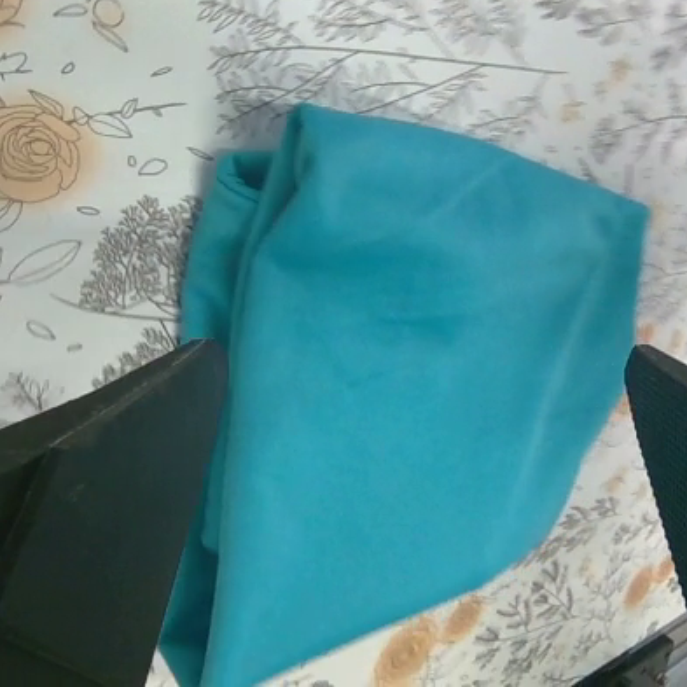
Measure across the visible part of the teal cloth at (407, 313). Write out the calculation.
Actual size ≈ 19.4 cm
Edges: (372, 628), (429, 127)
Apparent size = √((429 − 372)² + (628 − 127)²) = 504 px
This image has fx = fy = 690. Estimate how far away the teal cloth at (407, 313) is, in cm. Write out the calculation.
Depth = focal length × actual size ÷ apparent size = 690 × 19.4 ÷ 504 = 26.6 cm
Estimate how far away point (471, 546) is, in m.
0.301
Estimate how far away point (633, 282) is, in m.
0.349
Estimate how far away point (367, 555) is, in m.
0.261
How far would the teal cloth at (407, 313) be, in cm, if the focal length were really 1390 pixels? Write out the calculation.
Depth = focal length × actual size ÷ apparent size = 1390 × 19.4 ÷ 504 = 53.5 cm
